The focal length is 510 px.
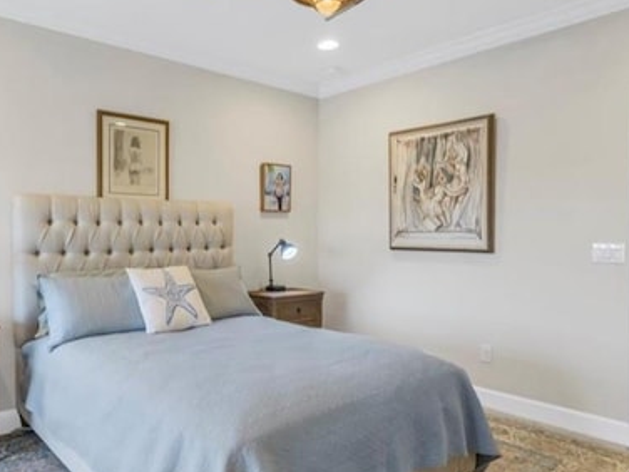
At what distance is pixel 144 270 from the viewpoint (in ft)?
10.3

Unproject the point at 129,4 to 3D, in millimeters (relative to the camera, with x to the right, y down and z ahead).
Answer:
(-1126, -1395, 3047)

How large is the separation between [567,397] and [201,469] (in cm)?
283

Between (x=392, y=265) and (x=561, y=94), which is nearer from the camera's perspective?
(x=561, y=94)

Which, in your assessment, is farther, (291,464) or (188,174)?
(188,174)

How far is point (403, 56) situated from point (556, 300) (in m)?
2.11

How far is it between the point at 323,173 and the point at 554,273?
220 cm

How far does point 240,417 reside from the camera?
1635mm

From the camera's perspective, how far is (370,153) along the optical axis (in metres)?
4.60

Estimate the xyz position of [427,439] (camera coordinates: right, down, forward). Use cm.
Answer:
(46, 86, 220)

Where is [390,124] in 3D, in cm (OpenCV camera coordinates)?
(59, -91, 445)

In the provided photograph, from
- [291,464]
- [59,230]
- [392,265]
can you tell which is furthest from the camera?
[392,265]

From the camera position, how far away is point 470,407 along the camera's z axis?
2.48m

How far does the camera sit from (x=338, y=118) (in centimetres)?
487

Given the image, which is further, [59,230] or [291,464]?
[59,230]

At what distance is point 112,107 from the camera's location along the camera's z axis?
3.48 m

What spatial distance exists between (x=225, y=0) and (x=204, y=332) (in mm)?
1977

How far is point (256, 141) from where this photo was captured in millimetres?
4490

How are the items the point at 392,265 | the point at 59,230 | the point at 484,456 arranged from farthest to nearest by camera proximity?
the point at 392,265, the point at 59,230, the point at 484,456

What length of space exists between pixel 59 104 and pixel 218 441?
8.65 feet

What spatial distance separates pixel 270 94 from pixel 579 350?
120 inches

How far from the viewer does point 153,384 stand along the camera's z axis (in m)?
1.93

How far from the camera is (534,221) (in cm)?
367
